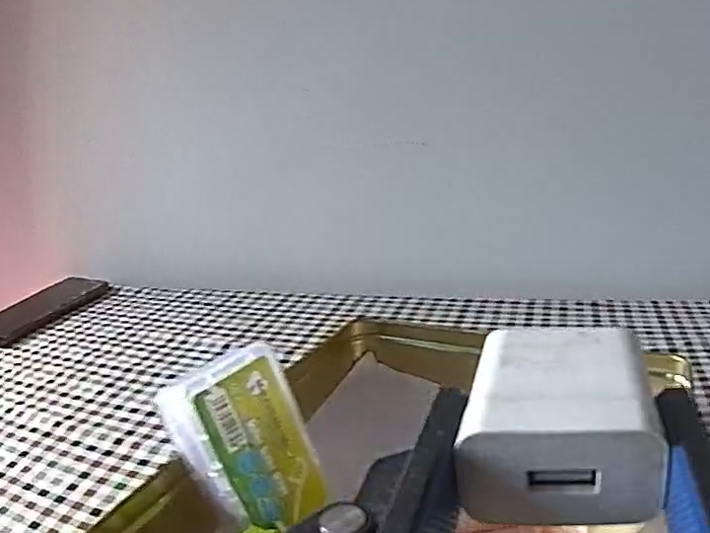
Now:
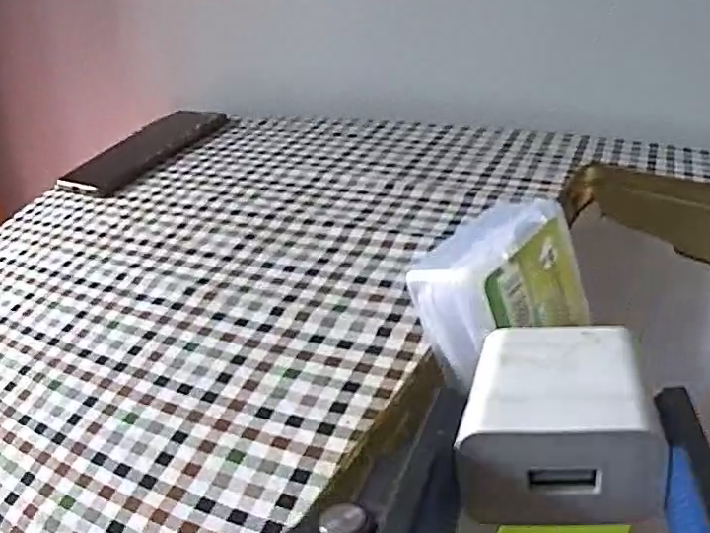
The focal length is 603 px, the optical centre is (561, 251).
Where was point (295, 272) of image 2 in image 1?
[139, 414]
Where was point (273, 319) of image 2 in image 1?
[115, 447]
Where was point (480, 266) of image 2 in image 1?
[190, 384]
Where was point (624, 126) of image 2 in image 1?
[440, 286]
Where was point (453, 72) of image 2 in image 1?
[293, 245]
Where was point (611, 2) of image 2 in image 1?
[421, 173]
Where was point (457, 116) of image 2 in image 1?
[300, 285]
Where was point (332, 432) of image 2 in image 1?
hidden
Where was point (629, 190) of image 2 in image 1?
[403, 340]
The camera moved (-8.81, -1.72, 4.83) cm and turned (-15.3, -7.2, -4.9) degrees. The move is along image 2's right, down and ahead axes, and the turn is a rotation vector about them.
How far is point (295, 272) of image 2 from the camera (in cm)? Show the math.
Match in image 1: (139, 414)
Lens distortion: too large to triangulate
Estimated depth: about 29.3 cm
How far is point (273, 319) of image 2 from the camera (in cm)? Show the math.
Match in image 1: (115, 447)
Lens distortion: too large to triangulate
Estimated depth: about 25.9 cm
